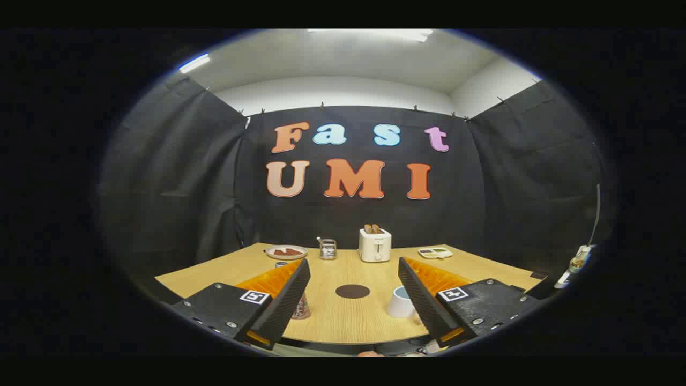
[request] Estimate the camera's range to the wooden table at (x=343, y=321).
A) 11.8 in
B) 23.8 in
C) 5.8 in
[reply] A
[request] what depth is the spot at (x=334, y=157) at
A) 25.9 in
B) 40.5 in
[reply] B
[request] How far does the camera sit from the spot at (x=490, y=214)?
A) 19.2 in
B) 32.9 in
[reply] B
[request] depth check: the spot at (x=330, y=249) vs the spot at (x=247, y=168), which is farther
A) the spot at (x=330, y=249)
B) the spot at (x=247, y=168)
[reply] B
